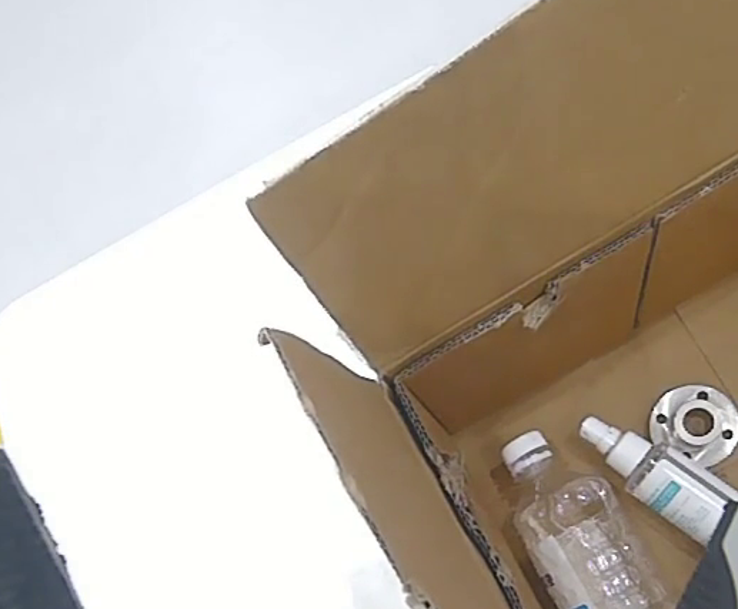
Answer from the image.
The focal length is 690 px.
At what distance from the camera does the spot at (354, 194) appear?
around 28.7 centimeters
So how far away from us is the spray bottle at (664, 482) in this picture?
around 41.1 centimeters
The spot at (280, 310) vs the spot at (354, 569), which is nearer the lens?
the spot at (354, 569)
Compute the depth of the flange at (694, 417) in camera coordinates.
around 44.3 centimeters
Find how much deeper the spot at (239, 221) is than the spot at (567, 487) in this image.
around 19.2 centimeters
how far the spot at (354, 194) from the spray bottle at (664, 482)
around 27.3 centimeters
